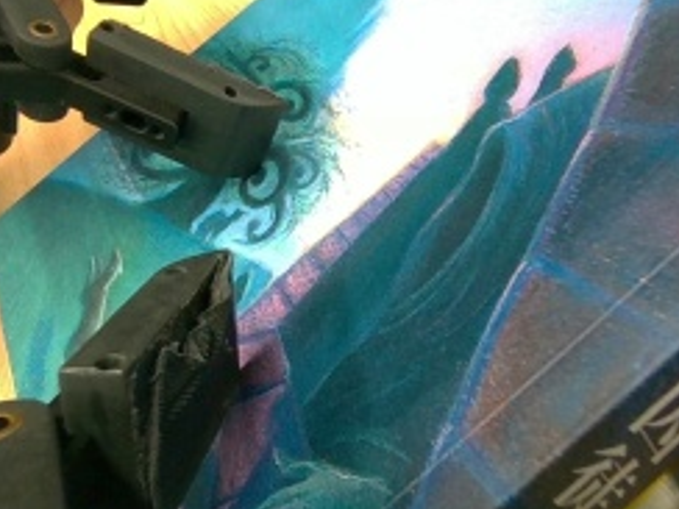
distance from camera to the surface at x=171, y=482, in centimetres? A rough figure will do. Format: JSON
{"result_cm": 7}
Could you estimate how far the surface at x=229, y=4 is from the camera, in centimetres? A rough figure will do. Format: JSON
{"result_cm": 27}
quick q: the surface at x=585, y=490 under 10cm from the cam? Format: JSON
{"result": true}
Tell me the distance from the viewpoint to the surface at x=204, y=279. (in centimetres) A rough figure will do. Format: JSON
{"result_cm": 9}
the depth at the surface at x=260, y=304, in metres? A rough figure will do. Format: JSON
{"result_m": 0.11}
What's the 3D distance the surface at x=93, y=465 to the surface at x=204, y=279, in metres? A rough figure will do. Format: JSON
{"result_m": 0.03}
